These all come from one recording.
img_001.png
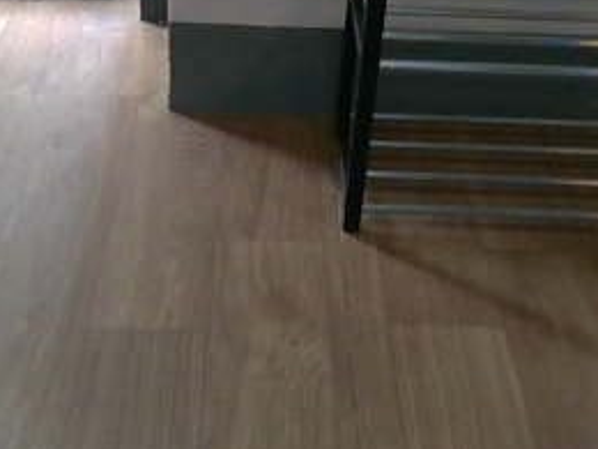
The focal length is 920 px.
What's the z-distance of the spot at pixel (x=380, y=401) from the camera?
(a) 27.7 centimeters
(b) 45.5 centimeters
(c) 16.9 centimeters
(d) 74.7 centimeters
(d)
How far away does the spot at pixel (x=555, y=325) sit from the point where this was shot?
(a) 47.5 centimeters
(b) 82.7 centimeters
(b)
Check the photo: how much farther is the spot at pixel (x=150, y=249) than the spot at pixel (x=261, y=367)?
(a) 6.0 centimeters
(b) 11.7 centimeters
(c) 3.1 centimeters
(b)
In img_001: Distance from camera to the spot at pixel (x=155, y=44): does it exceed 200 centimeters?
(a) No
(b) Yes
(a)
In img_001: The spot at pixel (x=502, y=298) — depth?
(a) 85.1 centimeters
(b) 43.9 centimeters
(a)
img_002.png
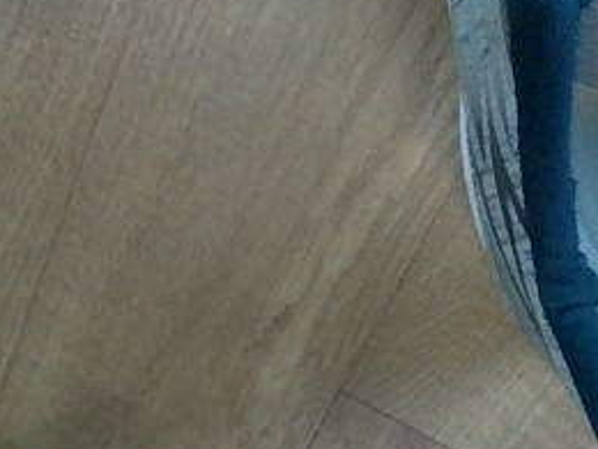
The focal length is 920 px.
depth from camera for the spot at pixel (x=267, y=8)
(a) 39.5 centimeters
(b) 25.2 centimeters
(b)
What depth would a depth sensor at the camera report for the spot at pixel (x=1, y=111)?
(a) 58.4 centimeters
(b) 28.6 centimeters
(b)
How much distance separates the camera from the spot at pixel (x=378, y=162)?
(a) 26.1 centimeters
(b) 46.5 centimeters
(a)
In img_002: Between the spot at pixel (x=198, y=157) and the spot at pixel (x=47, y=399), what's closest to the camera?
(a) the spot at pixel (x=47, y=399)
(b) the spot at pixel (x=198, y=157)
(b)
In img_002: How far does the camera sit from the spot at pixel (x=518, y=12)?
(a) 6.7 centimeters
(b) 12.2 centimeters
(b)
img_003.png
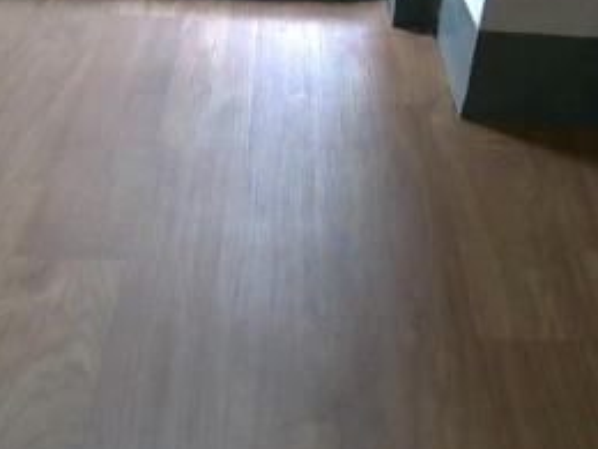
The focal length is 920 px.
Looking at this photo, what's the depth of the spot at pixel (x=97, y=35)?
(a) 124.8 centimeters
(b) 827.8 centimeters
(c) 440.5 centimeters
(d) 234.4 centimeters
(a)
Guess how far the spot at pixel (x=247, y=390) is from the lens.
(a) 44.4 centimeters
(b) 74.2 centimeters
(b)
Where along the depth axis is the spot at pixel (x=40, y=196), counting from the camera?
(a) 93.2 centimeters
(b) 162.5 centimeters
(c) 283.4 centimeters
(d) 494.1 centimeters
(a)
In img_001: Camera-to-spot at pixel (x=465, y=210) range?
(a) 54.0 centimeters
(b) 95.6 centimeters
(b)
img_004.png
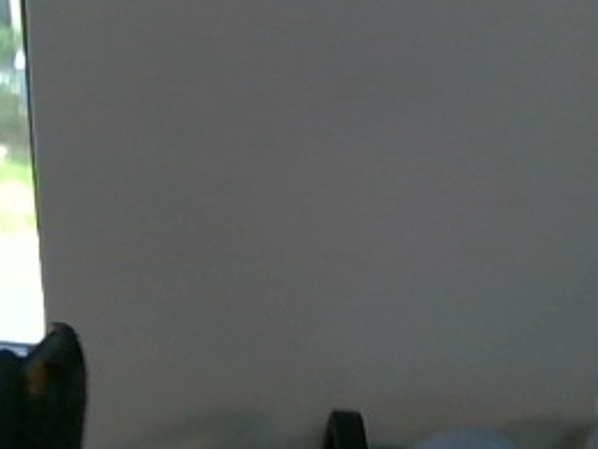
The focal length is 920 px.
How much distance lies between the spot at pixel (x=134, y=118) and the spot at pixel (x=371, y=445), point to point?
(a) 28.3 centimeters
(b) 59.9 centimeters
(a)
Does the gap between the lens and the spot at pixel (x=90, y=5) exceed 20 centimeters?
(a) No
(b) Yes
(b)
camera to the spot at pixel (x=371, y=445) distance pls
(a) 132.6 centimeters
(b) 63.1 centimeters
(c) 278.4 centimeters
(b)
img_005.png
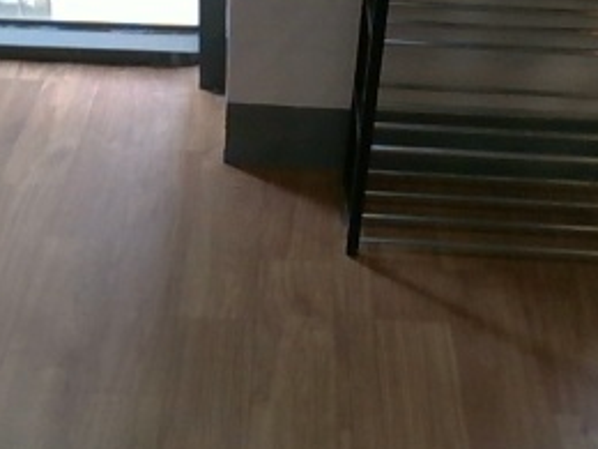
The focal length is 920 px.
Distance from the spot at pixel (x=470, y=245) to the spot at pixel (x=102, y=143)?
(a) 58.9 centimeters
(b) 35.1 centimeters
(a)
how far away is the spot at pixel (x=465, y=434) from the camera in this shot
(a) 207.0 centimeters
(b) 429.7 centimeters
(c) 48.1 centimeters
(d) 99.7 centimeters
(d)
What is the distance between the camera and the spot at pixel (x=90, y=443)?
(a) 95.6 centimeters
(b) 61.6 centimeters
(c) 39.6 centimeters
(a)
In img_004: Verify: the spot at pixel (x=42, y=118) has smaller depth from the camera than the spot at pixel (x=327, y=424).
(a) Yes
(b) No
(a)
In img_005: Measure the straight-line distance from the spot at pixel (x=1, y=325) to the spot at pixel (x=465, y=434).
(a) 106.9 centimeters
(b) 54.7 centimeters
(b)
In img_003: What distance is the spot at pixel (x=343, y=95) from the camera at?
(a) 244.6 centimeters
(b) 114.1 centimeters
(b)
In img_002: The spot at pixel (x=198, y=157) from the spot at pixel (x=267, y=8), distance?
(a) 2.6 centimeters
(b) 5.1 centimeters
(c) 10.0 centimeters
(b)
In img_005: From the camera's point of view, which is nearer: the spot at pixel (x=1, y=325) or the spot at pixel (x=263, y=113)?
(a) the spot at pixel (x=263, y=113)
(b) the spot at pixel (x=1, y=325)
(b)
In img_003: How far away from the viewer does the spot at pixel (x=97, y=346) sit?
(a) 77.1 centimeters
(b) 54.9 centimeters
(a)
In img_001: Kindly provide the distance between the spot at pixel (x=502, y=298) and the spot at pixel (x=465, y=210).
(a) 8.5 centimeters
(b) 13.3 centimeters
(b)
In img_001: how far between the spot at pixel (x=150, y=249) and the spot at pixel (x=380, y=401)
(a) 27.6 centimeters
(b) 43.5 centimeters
(a)
